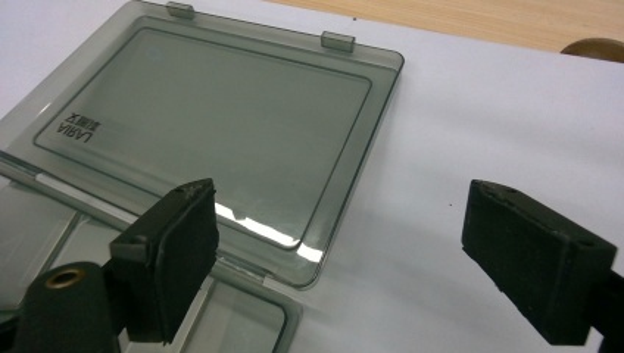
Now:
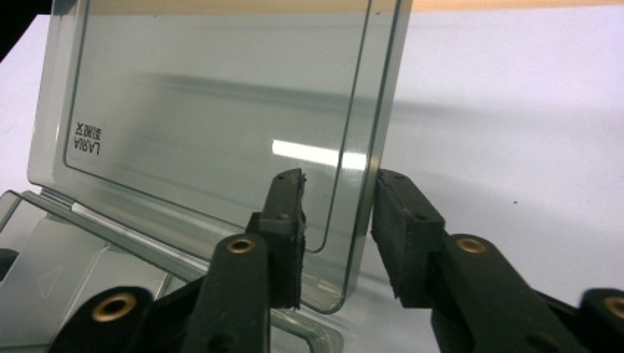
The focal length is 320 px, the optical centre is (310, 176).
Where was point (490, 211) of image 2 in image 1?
[430, 210]
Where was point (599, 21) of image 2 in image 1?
[529, 63]
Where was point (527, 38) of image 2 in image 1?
[476, 67]
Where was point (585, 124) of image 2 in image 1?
[508, 147]
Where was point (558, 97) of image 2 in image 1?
[492, 122]
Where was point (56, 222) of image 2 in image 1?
[22, 191]
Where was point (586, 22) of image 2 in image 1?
[520, 62]
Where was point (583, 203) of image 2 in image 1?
hidden
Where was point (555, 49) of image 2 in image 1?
[495, 80]
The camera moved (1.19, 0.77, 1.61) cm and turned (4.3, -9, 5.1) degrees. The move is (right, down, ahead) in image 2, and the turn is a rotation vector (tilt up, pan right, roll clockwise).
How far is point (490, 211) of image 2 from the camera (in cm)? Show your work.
Match in image 1: (430, 210)
Lens distortion: small
With the camera's turn undone = (430, 210) rotated by (-4.3, 9, -5.1) degrees = (497, 224)
Shift in y = 224 - 211 = 13 px
Pixels from centre = 224 - 176 = 48 px
Depth = (focal length × move down - pixels from centre × move ahead) / shift = (320 × 0.77 - 48 × 1.61) / 13 = (246.4 - 77.28) / 13 = 169.12 / 13 = 13.0 cm
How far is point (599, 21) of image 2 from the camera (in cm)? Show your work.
Match in image 1: (529, 63)
Lens distortion: small
With the camera's turn undone = (529, 63) rotated by (-4.3, 9, -5.1) degrees = (593, 54)
Shift in y = 54 - 21 = 33 px
Pixels from centre = 54 - 176 = -122 px
Depth = (focal length × move down - pixels from centre × move ahead) / shift = (320 × 0.77 - (-122) × 1.61) / 33 = (246.4 - (-196.42)) / 33 = 442.82 / 33 = 13.4 cm
